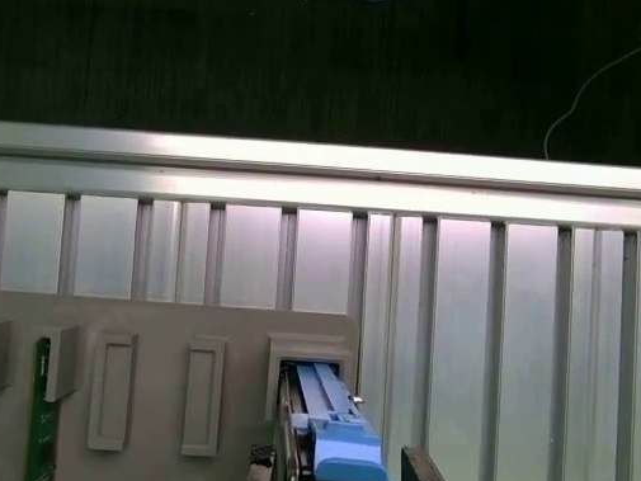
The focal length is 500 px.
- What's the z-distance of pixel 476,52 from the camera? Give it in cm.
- Roughly 114.5 cm.
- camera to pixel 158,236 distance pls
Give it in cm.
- Approximately 27.2 cm.
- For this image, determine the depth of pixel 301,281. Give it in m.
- About 0.277 m from the camera.
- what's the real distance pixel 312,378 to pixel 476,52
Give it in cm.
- My estimate is 111.0 cm.
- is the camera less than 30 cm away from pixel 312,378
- Yes.
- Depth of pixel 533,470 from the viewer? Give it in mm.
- Close to 283 mm.
